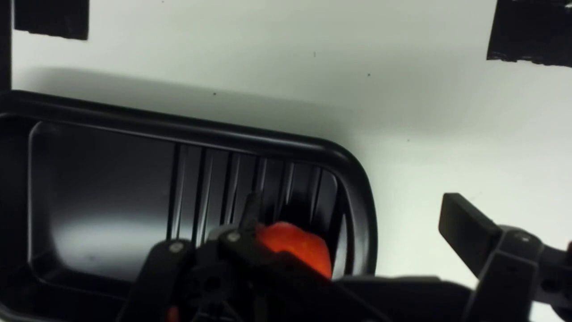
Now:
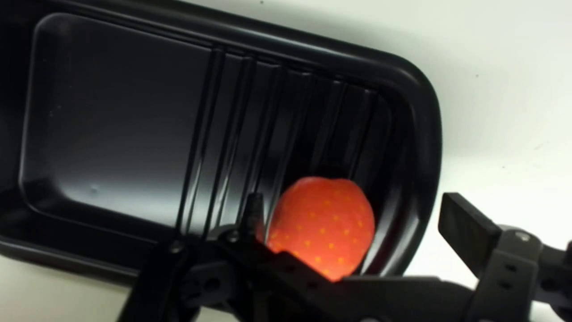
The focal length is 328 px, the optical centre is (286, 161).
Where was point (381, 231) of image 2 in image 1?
hidden
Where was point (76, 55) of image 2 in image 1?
[66, 149]
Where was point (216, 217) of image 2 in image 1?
hidden
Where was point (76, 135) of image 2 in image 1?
[72, 214]
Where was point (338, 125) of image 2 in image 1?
[294, 189]
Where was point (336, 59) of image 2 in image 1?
[276, 145]
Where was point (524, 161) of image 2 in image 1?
hidden
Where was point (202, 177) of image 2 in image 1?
hidden
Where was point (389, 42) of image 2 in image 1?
[329, 115]
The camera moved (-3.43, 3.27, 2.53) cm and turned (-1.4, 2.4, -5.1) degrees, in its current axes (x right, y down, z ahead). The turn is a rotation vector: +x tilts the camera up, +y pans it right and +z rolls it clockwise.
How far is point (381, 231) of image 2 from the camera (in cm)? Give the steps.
In image 1: hidden, so can't triangulate
Depth by eye ≈ 17.0 cm
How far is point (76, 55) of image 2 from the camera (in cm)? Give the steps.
In image 1: (66, 149)
Lens distortion: small
Corrected for the turn = (66, 149) rotated by (1.4, -2.4, 5.1) degrees = (47, 120)
Parallax in y = 120 − 55 = 65 px
Pixels from centre = 120 − 161 = -41 px
Depth = (focal length × move down − pixels from centre × move ahead) ÷ parallax = (328 × 3.27 − (-41) × 2.53) ÷ 65 = (1072.56 − (-103.73)) ÷ 65 = 1176.29 ÷ 65 = 18.1 cm
